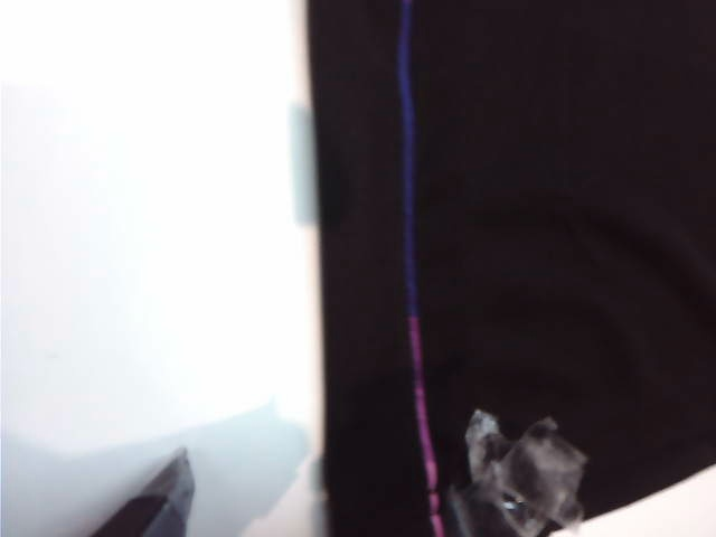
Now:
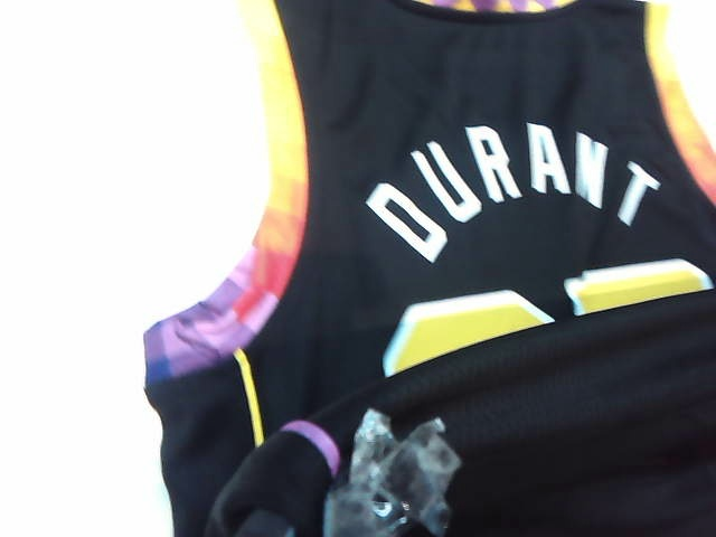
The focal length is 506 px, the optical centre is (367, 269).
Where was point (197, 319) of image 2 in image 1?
out of view
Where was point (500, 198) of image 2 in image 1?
out of view
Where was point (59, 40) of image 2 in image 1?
out of view
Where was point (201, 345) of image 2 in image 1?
out of view
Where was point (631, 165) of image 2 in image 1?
out of view
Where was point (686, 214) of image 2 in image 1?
out of view
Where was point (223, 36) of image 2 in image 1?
out of view
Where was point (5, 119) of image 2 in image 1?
out of view
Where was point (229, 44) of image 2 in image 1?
out of view
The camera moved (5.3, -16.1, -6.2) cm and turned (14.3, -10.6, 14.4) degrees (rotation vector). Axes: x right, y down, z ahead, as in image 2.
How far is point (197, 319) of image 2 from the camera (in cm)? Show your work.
Same point in image 1: out of view, so can't triangulate
Depth: about 21.9 cm
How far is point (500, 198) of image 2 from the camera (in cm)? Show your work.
Same point in image 1: out of view, so can't triangulate
Depth: about 28.8 cm
